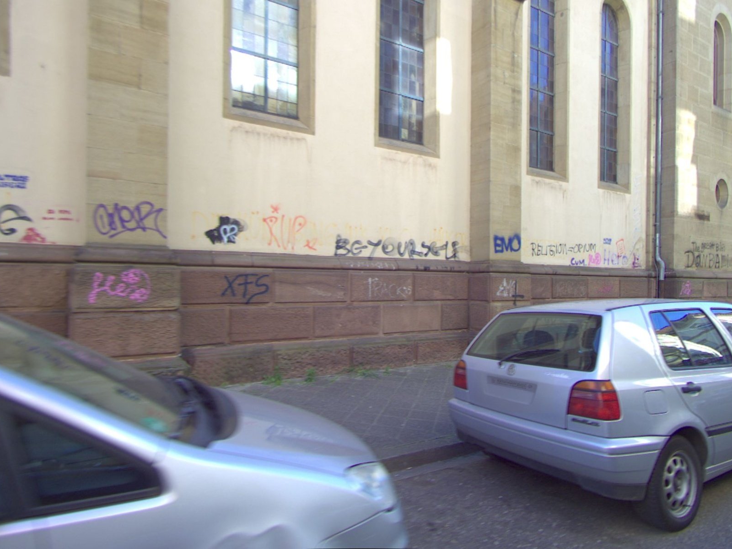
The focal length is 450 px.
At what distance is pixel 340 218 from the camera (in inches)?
275

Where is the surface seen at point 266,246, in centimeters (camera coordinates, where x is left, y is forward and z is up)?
(141, 637, 38)

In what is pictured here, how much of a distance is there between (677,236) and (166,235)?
1179 cm

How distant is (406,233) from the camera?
763 centimetres

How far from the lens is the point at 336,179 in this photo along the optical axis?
22.7 feet

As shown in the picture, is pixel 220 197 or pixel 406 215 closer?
pixel 220 197

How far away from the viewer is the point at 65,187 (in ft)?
16.9

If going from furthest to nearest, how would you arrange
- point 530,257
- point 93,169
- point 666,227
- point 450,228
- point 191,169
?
point 666,227, point 530,257, point 450,228, point 191,169, point 93,169

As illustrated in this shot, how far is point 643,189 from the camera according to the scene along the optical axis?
11.3m

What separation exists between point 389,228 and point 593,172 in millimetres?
5794

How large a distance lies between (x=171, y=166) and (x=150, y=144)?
589 mm

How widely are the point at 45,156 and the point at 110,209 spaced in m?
0.97

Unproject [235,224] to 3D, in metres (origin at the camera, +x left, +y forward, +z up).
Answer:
(1.77, 6.14, 0.65)

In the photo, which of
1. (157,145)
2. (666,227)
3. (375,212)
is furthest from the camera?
(666,227)

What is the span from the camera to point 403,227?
760 centimetres

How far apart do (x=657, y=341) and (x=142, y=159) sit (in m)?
5.26

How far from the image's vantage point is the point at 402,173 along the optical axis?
754cm

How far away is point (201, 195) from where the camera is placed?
592 centimetres

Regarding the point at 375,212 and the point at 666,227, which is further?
the point at 666,227

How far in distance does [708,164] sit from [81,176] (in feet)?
47.5

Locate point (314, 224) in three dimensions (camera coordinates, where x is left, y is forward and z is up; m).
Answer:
(0.77, 6.73, 0.72)

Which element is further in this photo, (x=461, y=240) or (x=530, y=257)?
(x=530, y=257)

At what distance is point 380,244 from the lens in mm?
7335
